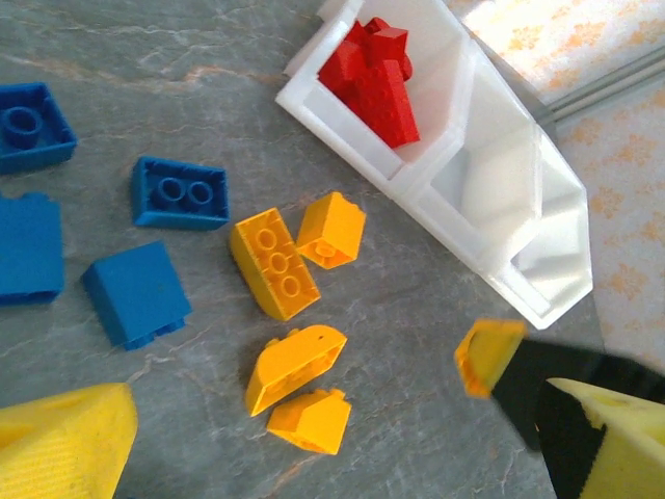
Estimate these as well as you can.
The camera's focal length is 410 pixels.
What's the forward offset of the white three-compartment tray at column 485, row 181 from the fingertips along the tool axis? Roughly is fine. 0.36 meters
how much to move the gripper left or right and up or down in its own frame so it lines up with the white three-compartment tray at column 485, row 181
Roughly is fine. Right: 0.16 meters and down: 0.05 meters
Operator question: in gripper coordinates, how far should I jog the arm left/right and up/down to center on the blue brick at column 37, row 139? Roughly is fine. Left: 0.14 meters and up: 0.04 meters
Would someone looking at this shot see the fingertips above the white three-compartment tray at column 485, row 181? No
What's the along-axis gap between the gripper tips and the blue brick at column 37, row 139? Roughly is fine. 0.12 meters
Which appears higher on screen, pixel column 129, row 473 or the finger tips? The finger tips
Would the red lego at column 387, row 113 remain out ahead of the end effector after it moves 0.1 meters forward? Yes
